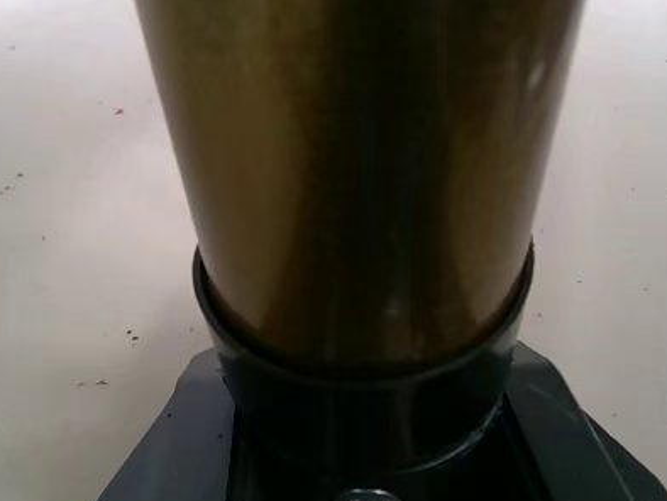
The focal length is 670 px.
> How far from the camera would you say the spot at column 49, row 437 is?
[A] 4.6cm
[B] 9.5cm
[B] 9.5cm
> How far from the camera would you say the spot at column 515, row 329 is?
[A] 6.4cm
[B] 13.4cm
[A] 6.4cm
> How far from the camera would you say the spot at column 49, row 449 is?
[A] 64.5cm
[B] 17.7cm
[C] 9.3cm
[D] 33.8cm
[C] 9.3cm
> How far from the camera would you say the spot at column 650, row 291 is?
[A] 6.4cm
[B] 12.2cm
[B] 12.2cm
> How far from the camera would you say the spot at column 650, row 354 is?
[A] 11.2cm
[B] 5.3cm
[A] 11.2cm
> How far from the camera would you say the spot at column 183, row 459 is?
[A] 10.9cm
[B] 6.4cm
[B] 6.4cm
